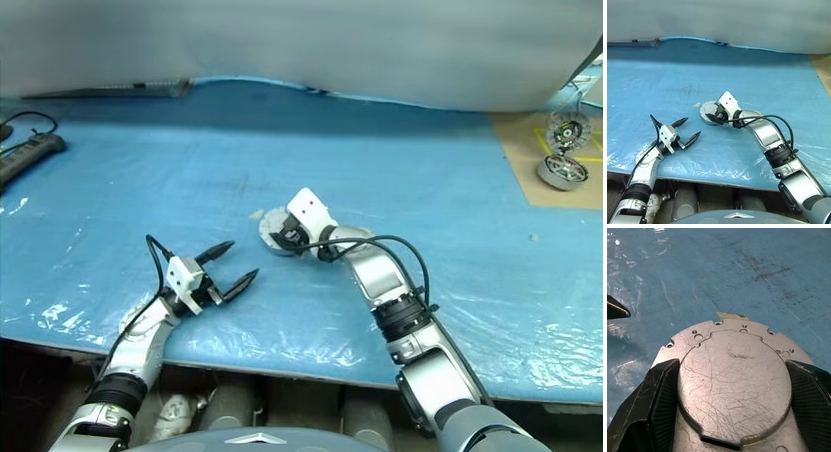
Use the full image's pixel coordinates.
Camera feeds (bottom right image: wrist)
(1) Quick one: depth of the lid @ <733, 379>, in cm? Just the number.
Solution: 9
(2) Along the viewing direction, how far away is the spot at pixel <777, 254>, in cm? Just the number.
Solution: 29
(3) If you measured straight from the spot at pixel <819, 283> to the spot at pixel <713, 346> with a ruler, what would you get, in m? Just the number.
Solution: 0.20
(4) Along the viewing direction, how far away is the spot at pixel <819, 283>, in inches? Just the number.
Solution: 10
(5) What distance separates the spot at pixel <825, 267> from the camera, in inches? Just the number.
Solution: 11
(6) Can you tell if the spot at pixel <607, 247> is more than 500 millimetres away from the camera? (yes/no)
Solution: No.
